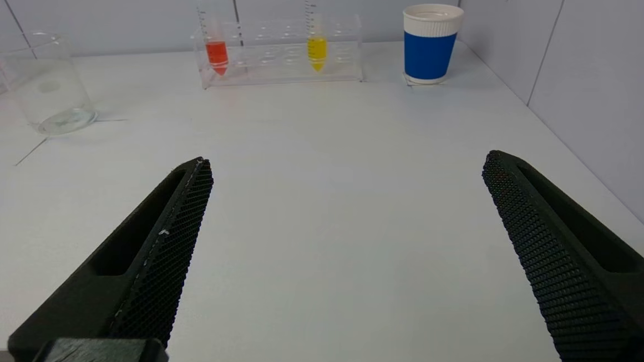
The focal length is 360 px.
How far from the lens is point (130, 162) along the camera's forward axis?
0.387 m

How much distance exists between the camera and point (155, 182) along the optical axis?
35.6 centimetres

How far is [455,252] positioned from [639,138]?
0.176 metres

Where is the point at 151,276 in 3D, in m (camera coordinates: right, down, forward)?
(-0.038, 0.021, 0.080)

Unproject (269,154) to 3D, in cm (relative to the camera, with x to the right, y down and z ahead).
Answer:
(-5.5, -2.8, 38.4)

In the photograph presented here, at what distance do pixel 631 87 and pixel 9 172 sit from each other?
596 mm

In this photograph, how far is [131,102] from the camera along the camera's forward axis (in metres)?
0.507

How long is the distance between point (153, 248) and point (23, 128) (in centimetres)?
51.5

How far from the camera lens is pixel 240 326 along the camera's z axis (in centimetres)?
23.2

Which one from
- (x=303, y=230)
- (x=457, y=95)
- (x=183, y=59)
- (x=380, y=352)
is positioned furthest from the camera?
(x=183, y=59)

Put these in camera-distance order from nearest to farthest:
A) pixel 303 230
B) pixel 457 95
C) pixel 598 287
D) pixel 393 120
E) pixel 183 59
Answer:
pixel 598 287 → pixel 303 230 → pixel 393 120 → pixel 457 95 → pixel 183 59

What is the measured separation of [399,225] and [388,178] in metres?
0.063

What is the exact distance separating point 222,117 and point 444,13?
32.7 cm

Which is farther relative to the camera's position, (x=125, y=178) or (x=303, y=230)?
(x=125, y=178)

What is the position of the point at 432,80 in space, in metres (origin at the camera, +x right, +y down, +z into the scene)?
(0.153, -0.139, 0.498)

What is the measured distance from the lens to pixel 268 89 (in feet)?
1.687

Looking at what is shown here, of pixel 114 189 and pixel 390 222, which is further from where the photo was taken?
pixel 114 189

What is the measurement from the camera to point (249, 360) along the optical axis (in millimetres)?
214

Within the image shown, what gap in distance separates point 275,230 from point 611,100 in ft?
1.019

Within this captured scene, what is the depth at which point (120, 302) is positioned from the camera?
2.77 inches

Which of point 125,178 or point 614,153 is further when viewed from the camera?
point 125,178

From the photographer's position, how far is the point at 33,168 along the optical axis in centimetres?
38.6

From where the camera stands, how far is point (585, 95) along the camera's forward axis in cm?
34.3
